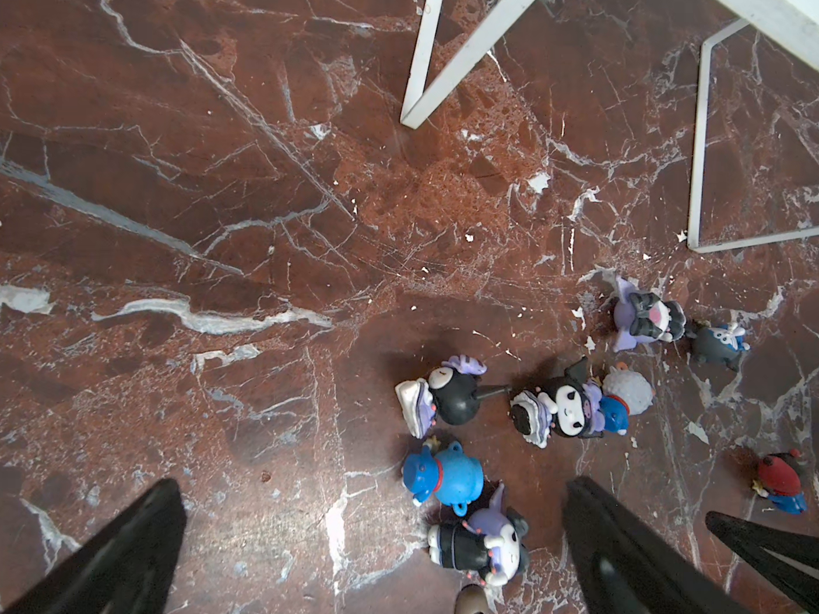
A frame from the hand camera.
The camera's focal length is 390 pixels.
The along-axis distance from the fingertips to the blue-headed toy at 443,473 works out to 9.7 centimeters.
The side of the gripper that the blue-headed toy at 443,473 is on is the right.
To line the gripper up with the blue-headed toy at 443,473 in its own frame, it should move 4.3 centimeters to the right and 11.4 centimeters down.
